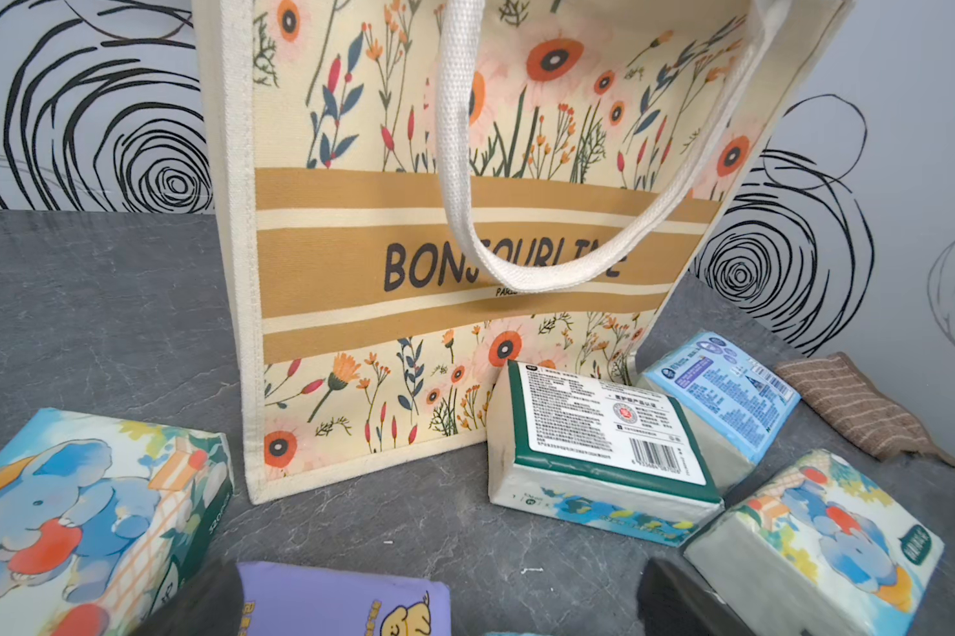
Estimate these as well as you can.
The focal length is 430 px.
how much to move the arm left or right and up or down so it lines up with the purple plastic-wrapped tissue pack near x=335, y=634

left: 4.2 cm; down: 9.1 cm

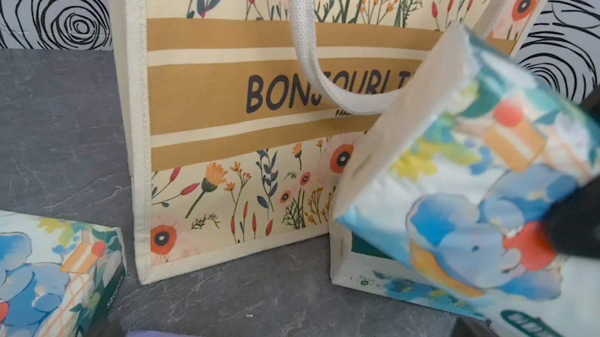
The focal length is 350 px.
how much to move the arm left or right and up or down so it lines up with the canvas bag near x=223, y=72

left: 4.4 cm; up: 1.3 cm

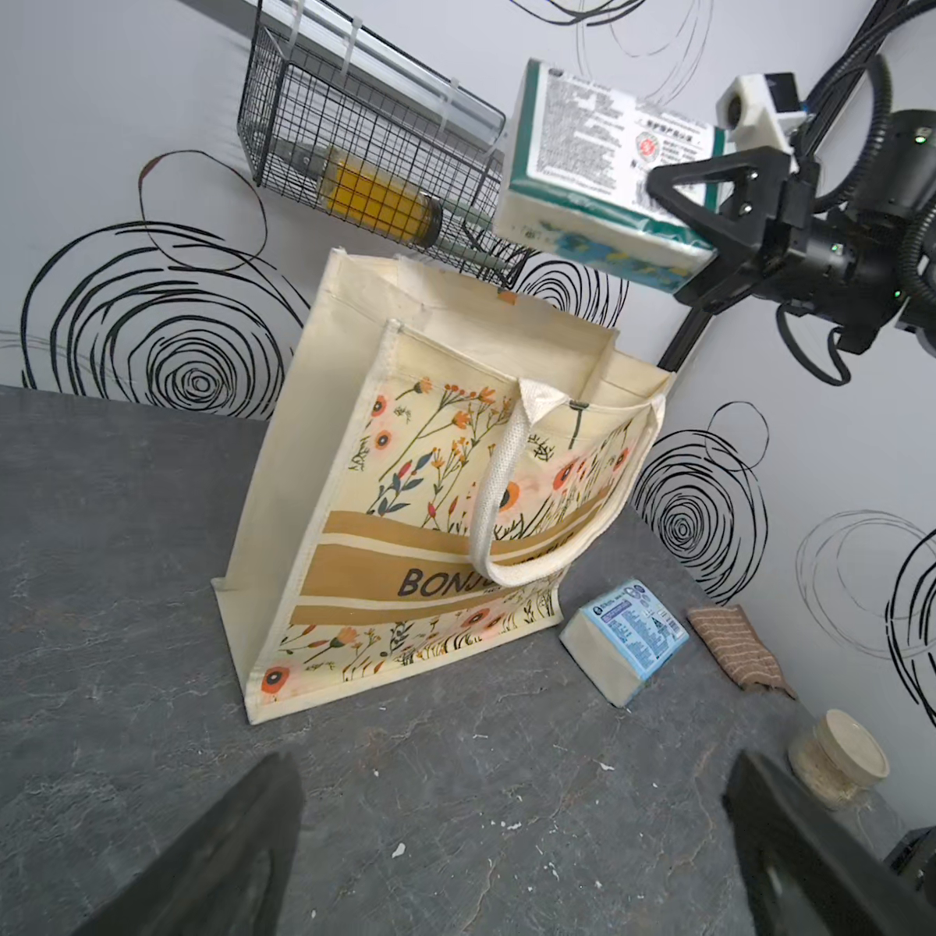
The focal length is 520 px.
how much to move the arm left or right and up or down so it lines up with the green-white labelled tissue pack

right: 4.6 cm; up: 10.3 cm

